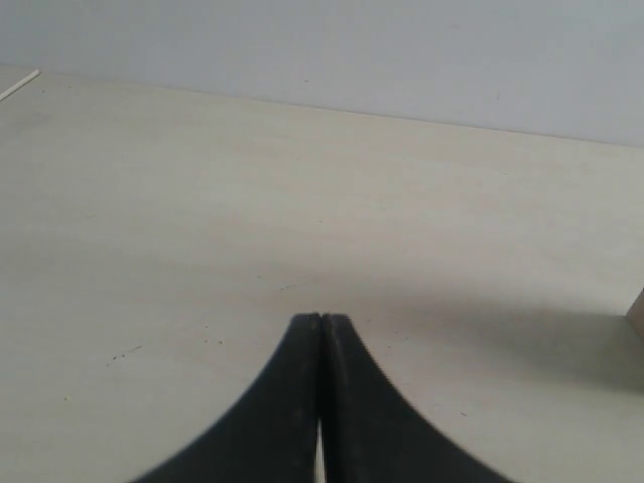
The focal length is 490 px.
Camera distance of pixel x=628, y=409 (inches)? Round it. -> 13 inches from the camera.
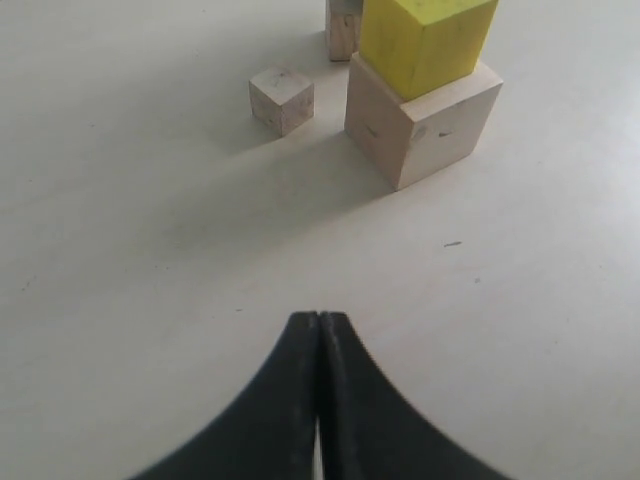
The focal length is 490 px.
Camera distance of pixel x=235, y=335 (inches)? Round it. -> 13 inches from the camera.
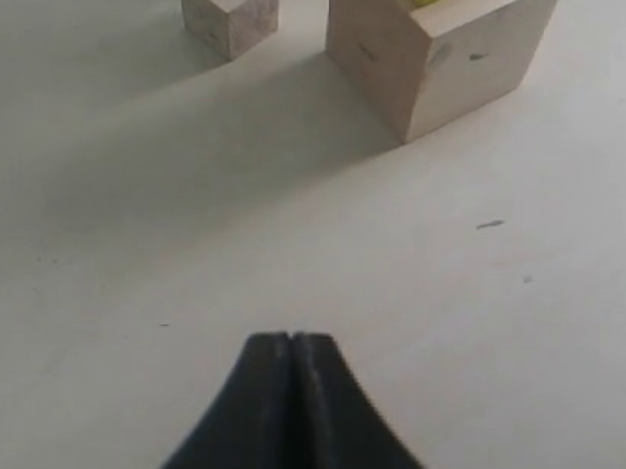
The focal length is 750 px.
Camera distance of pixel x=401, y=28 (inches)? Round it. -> 14 inches from the camera.
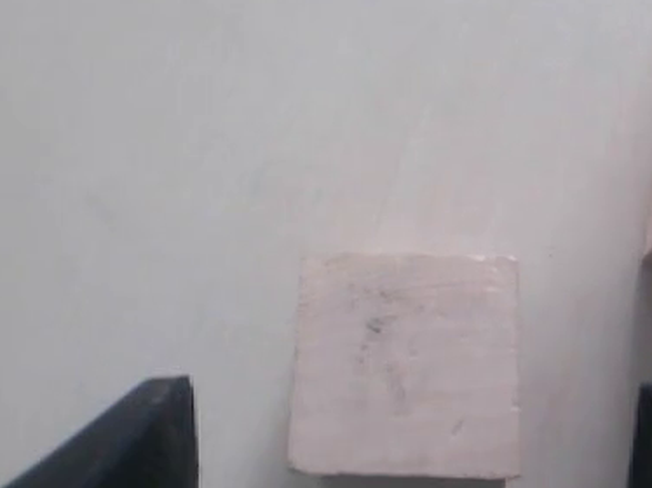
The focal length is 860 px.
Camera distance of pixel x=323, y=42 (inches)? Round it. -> 9 inches from the camera.
